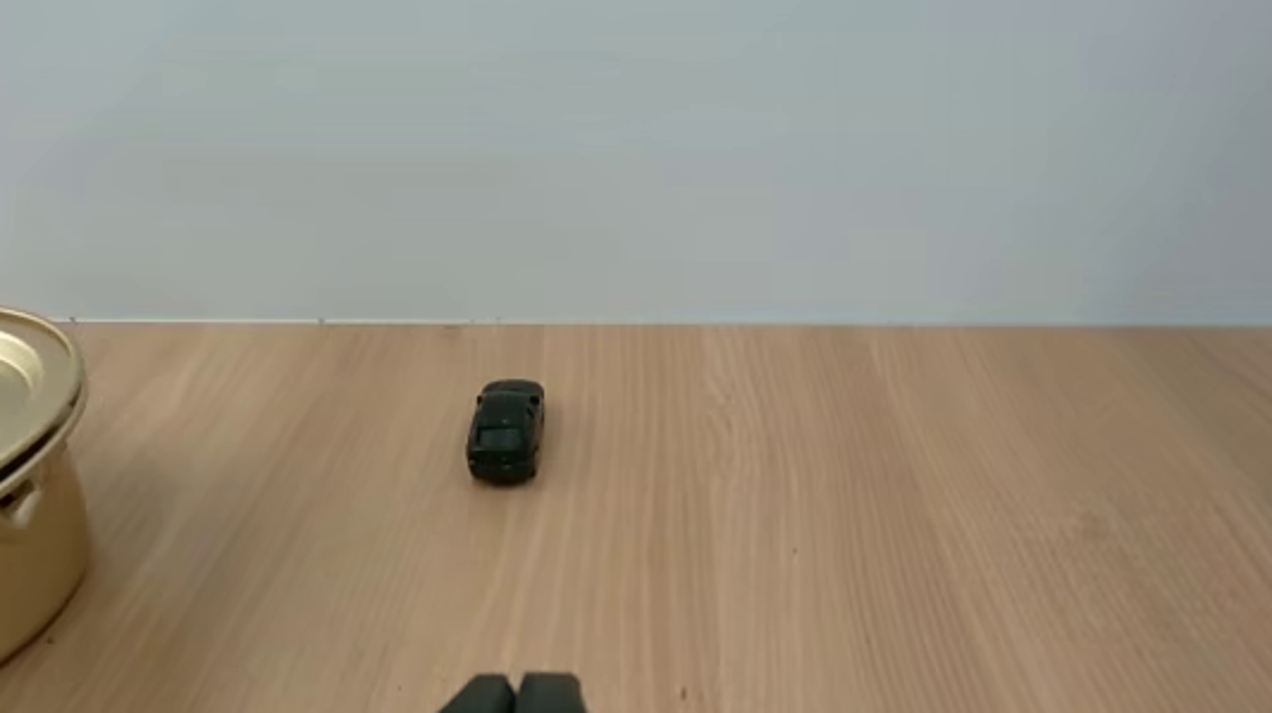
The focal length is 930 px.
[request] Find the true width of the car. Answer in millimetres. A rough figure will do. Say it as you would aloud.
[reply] Twenty-eight millimetres.
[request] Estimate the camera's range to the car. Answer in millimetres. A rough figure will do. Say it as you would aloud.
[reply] Three hundred sixty-nine millimetres.
